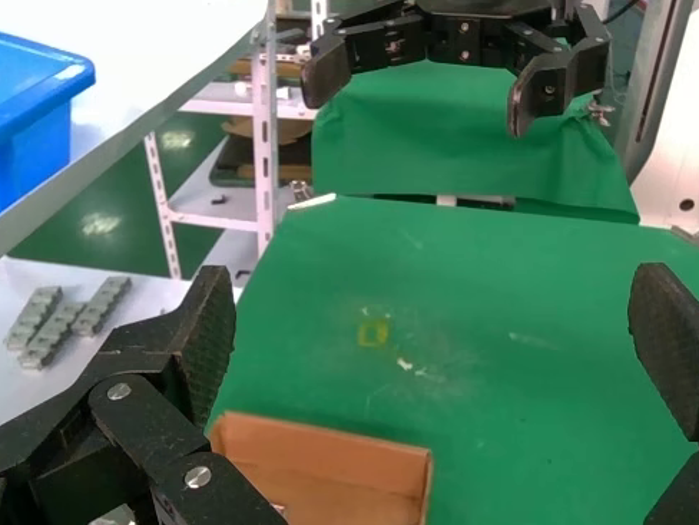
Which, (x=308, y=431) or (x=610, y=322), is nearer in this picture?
(x=308, y=431)

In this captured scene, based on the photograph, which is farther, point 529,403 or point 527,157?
point 527,157

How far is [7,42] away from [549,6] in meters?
0.311

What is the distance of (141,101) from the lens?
48.2 centimetres

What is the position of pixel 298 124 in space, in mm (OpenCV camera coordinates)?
(-143, -397, 1790)

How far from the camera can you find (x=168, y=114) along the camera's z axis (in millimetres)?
510

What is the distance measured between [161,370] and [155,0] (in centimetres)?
63.0

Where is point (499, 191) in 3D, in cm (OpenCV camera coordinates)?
(34.9, -16.5, 142.9)

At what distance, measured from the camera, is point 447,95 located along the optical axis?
135.3cm

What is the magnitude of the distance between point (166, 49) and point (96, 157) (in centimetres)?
20.0

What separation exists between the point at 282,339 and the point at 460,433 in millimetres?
220

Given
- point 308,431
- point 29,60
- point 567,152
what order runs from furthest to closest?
1. point 567,152
2. point 308,431
3. point 29,60

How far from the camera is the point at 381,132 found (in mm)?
1396

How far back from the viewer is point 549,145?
1.361m

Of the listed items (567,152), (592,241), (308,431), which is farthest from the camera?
(567,152)

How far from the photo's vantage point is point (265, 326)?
0.708 m

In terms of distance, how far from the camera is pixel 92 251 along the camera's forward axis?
221.7cm

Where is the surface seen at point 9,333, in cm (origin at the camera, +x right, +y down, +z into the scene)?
(-42.8, 8.9, 81.3)

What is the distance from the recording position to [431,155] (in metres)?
1.410

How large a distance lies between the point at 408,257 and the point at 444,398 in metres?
0.239

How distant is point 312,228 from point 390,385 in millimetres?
302

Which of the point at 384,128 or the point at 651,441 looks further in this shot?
the point at 384,128

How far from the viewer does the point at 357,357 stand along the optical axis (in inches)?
26.41
